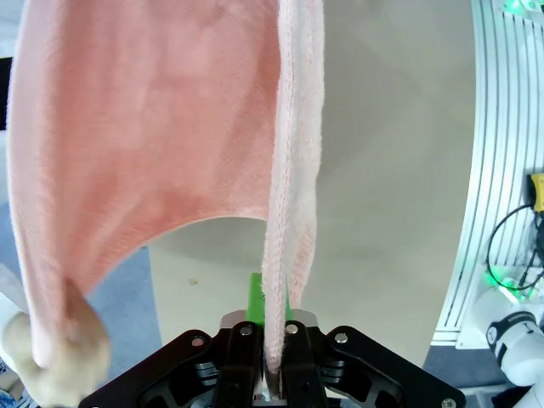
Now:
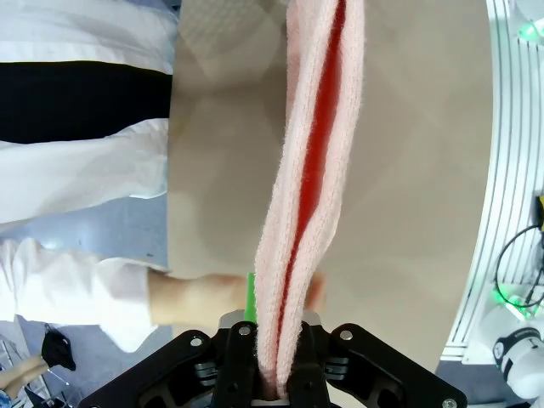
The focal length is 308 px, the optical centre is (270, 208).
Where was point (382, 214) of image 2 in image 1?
[360, 196]
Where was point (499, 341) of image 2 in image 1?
[492, 325]
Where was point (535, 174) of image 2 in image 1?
[525, 152]
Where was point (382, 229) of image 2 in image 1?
[362, 211]
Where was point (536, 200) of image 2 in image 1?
[528, 178]
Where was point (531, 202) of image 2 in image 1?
[522, 181]
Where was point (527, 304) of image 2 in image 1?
[521, 287]
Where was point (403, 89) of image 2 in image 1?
[378, 65]
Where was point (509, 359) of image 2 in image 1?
[503, 345]
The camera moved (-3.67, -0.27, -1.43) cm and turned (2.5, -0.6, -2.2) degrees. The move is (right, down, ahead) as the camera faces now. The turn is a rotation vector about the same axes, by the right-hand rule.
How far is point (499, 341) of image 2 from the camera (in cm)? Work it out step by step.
Match in image 1: (492, 325)
Lens distortion: too large to triangulate
Estimated depth ≈ 50.9 cm
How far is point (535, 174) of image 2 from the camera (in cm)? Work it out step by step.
Match in image 1: (525, 152)
Lens distortion: too large to triangulate
Estimated depth ≈ 52.4 cm
